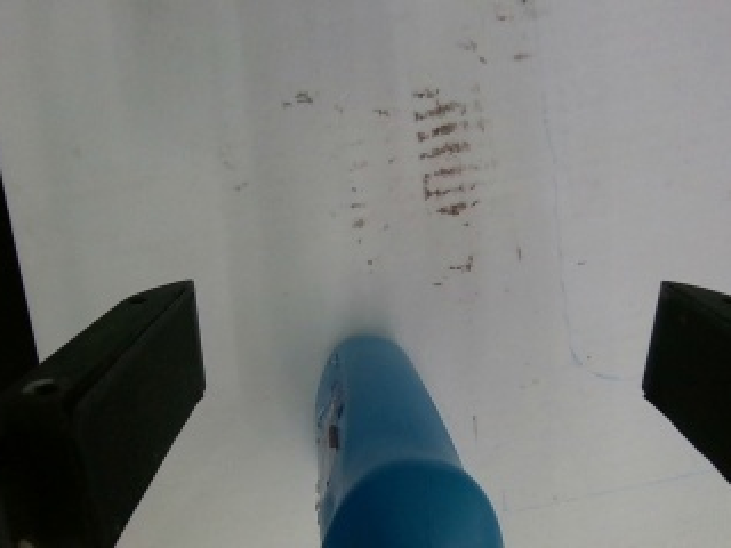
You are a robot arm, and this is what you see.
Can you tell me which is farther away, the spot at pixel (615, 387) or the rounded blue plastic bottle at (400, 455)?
the spot at pixel (615, 387)

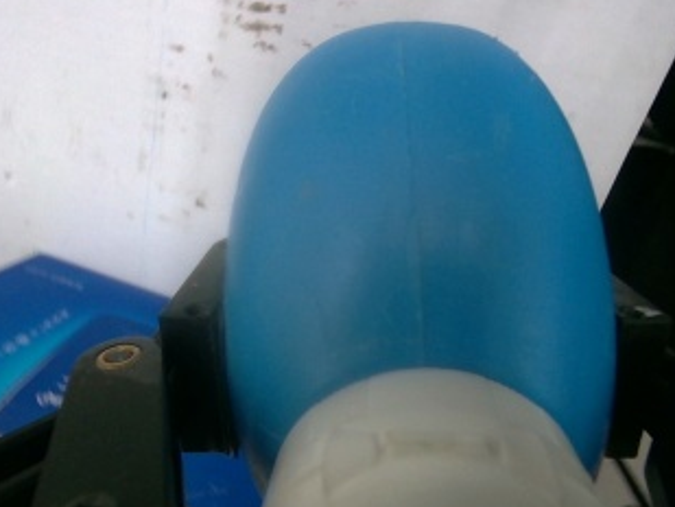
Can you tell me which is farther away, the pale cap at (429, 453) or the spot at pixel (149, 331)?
the spot at pixel (149, 331)

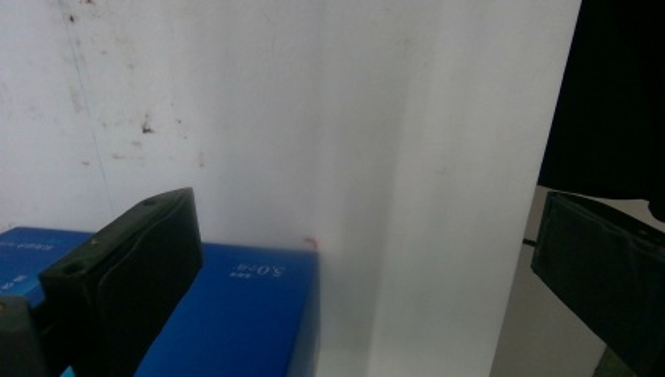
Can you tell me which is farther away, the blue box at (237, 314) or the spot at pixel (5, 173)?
the spot at pixel (5, 173)

